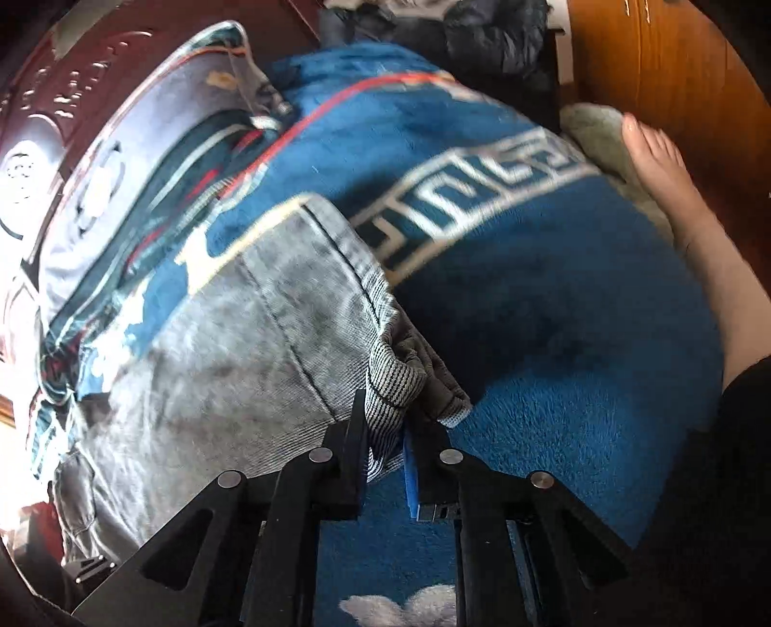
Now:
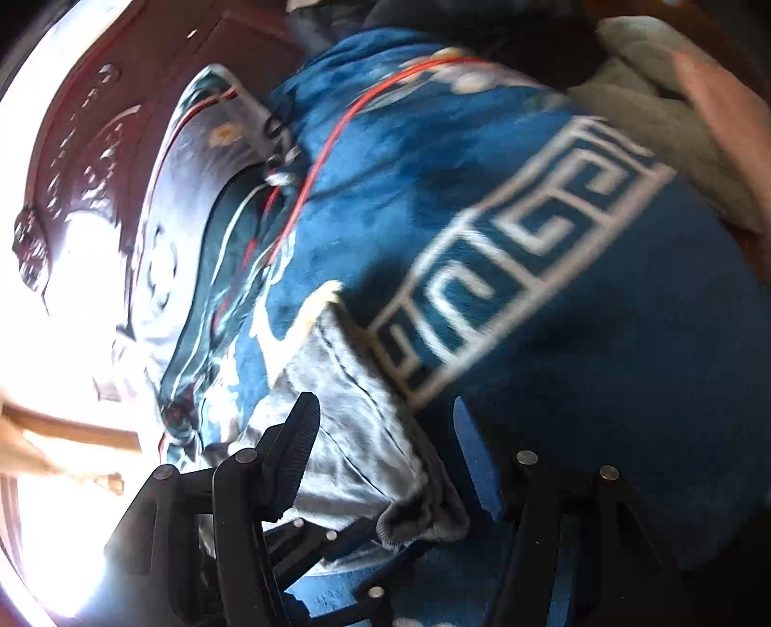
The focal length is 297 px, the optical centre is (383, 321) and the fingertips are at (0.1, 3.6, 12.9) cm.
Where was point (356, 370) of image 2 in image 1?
[343, 232]
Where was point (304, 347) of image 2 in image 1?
[278, 224]
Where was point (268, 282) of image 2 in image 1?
[217, 211]
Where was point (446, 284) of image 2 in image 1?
[436, 187]
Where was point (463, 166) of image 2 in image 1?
[453, 131]
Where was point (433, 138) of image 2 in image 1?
[431, 113]
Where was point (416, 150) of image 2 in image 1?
[415, 116]
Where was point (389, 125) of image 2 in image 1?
[393, 100]
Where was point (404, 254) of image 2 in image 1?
[394, 171]
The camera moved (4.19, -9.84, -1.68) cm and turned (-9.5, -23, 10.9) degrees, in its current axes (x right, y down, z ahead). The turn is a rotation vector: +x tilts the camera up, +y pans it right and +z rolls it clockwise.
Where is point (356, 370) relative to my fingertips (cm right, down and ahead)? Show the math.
Match in image 1: (343, 232)
Lens distortion: small
Without the rotation = (343, 232) rotated by (9.5, 23, -10.9) degrees = (442, 171)
Parallax in y = 171 - 370 = -199 px
Pixels from centre = 171 - 321 = -150 px
Depth = (focal length × move down - pixels from centre × move ahead) / parallax = (297 × (-9.84) - (-150) × (-1.68)) / (-199) = (-2922.48 - 252) / (-199) = -3174.48 / (-199) = 16.0 cm
Right of the camera = (x - centre x) × depth / focal length = (356 - 383) × 16.0 / 297 = -1.5 cm
Down from the camera = (y - centre y) × depth / focal length = (370 - 321) × 16.0 / 297 = 2.6 cm
Offset = (right, down, depth) - fingertips = (-1.5, 2.6, 16.0) - (0.1, 3.6, 12.9) = (-1.6, -1.0, 3.1) cm
Is that point where the fingertips would close? no
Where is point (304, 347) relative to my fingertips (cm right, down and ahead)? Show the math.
Match in image 1: (278, 224)
Lens distortion: small
Without the rotation = (278, 224) rotated by (9.5, 23, -10.9) degrees = (377, 186)
Parallax in y = 186 - 347 = -161 px
Pixels from centre = 186 - 321 = -135 px
Depth = (focal length × move down - pixels from centre × move ahead) / parallax = (297 × (-9.84) - (-135) × (-1.68)) / (-161) = (-2922.48 - 226.8) / (-161) = -3149.28 / (-161) = 19.6 cm
Right of the camera = (x - centre x) × depth / focal length = (304 - 383) × 19.6 / 297 = -5.2 cm
Down from the camera = (y - centre y) × depth / focal length = (347 - 321) × 19.6 / 297 = 1.7 cm
Offset = (right, down, depth) - fingertips = (-5.2, 1.7, 19.6) - (0.1, 3.6, 12.9) = (-5.3, -1.9, 6.7) cm
Is that point where the fingertips would close? no
